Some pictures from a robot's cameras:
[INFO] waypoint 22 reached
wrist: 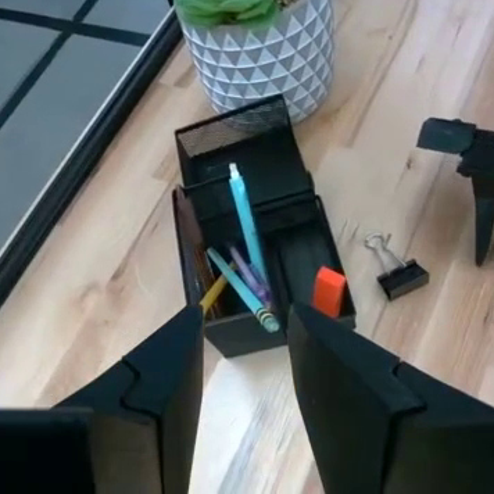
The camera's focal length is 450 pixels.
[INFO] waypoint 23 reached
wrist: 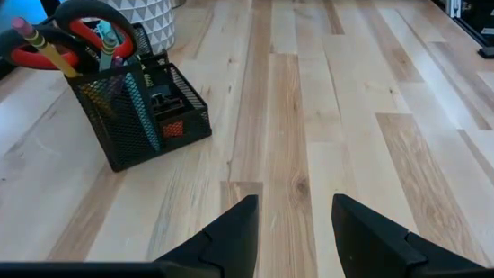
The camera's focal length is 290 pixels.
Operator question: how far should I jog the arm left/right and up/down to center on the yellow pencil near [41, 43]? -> left: 5.9 inches and up: 2.4 inches
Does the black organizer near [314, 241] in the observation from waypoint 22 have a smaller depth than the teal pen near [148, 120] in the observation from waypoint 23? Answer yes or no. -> no
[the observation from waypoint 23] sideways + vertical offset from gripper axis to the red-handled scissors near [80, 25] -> left: 5.5 inches and up: 2.9 inches
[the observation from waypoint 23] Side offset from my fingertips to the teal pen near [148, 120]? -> left: 4.9 inches
